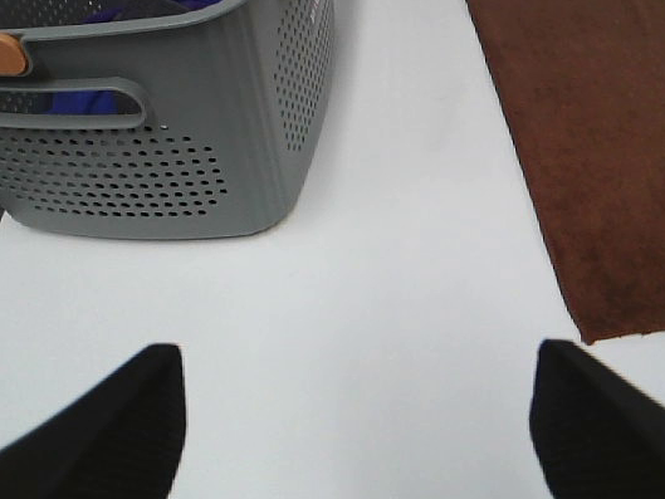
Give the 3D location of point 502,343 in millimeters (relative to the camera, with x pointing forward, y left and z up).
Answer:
(394, -108, -60)

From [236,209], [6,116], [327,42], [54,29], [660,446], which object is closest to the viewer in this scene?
[660,446]

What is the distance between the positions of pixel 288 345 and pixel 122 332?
0.114 metres

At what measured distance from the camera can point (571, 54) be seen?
0.565 metres

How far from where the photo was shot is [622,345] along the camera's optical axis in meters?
0.386

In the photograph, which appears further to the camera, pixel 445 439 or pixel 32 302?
pixel 32 302

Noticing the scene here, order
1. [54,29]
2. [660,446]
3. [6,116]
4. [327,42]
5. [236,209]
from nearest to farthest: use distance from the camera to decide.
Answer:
[660,446] < [54,29] < [6,116] < [236,209] < [327,42]

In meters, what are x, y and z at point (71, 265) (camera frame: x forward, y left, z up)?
(0.469, 0.192, -0.012)

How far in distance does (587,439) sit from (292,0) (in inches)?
14.50

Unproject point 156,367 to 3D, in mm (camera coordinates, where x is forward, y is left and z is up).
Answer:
(106, 29, -20)

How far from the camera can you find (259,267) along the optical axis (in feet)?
1.475

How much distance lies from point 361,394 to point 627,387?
0.295 metres

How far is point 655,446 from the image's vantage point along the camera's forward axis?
0.080 metres

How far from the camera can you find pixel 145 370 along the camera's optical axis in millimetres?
104

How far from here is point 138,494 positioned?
0.331 feet

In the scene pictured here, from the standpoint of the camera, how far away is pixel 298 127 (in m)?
0.459

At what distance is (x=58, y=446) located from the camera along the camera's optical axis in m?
0.083

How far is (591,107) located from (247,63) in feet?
1.041

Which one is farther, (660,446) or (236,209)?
(236,209)

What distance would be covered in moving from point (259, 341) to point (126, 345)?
0.089 meters

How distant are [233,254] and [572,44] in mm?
376

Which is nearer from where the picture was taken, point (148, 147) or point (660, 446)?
point (660, 446)

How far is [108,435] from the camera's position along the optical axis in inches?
3.51
